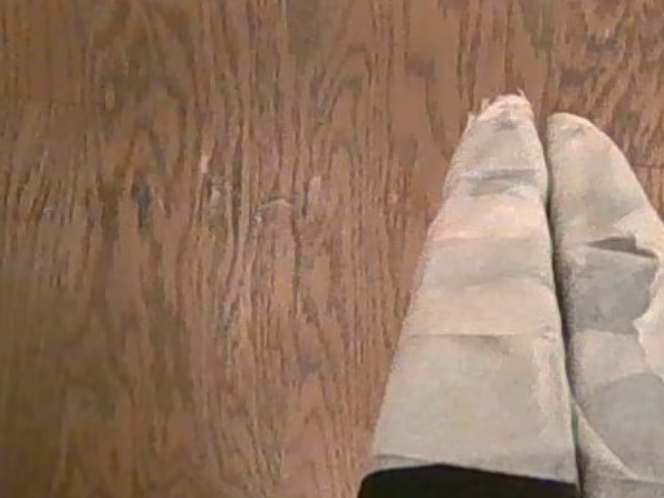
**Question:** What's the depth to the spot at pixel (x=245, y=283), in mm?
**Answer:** approx. 572 mm

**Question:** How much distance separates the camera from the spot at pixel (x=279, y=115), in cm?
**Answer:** approx. 55.9 cm

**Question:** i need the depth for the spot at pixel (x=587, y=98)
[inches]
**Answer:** approx. 21.2 in

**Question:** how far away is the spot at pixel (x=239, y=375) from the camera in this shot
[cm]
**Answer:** approx. 57.9 cm

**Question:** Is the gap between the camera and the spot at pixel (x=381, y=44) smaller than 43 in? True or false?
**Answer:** true

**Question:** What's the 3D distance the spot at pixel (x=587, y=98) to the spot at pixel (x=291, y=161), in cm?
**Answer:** approx. 16.8 cm

